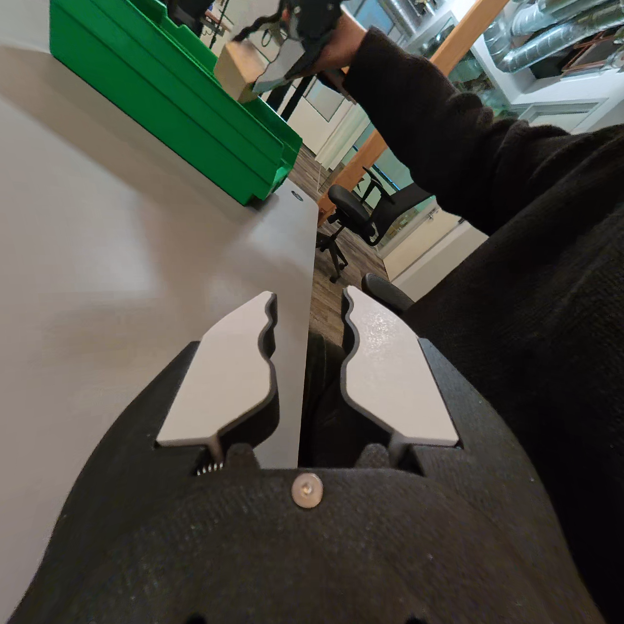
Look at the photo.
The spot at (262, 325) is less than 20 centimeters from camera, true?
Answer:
Yes.
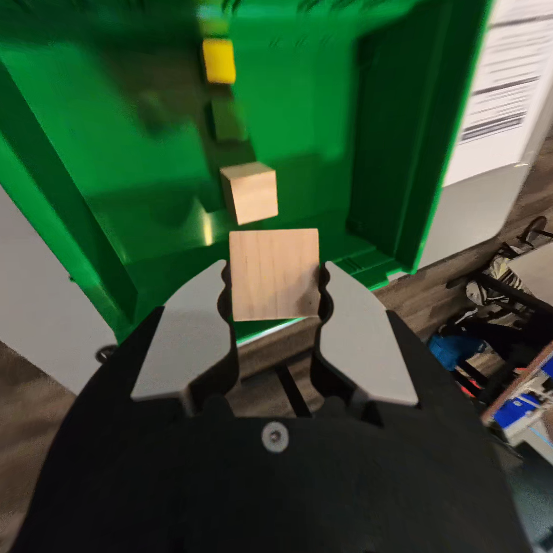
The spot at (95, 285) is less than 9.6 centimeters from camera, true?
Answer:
No.
